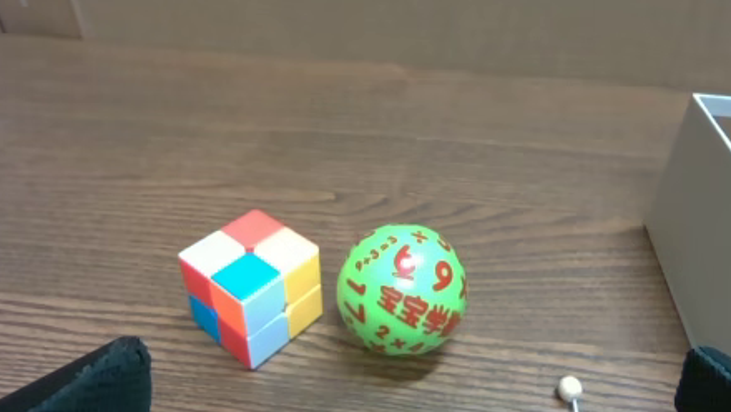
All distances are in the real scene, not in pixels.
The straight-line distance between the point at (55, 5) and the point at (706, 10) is 697 millimeters.
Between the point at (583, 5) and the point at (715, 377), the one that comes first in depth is the point at (715, 377).
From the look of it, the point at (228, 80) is 561 millimeters from the camera.
